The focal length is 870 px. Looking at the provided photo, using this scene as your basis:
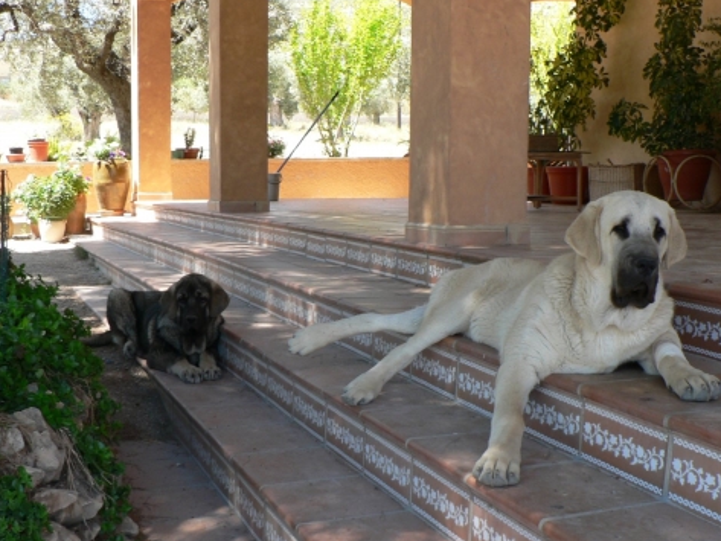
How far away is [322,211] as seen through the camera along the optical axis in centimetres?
1028

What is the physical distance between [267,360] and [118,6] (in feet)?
47.7

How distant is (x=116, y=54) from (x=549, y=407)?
679 inches

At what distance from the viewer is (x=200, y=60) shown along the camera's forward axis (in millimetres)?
20023

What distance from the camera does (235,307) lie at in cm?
624

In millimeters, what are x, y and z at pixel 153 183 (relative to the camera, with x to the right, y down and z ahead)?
(-3374, -1413, 14195)

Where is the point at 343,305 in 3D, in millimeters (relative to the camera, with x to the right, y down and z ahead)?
(-91, 189, 4695)

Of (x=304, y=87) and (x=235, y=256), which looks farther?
(x=304, y=87)

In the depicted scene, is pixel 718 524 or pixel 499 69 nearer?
pixel 718 524

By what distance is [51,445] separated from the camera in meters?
3.27

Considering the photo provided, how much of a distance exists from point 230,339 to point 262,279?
0.80 m

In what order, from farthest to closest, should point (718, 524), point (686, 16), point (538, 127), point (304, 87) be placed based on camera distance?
point (304, 87), point (538, 127), point (686, 16), point (718, 524)

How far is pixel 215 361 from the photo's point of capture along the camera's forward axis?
5417mm

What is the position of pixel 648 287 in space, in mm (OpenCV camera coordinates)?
(934, 55, 2860)

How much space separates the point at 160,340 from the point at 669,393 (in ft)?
11.4

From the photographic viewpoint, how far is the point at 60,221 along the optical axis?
552 inches

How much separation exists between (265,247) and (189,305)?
2805 mm

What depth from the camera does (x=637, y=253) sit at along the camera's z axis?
9.39 ft

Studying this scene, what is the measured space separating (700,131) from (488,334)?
6.34 metres

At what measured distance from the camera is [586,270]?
10.2 feet

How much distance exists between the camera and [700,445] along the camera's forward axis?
2.45 metres

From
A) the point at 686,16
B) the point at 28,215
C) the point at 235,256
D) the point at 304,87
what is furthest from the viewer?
the point at 304,87

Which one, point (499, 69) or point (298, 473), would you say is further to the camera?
point (499, 69)
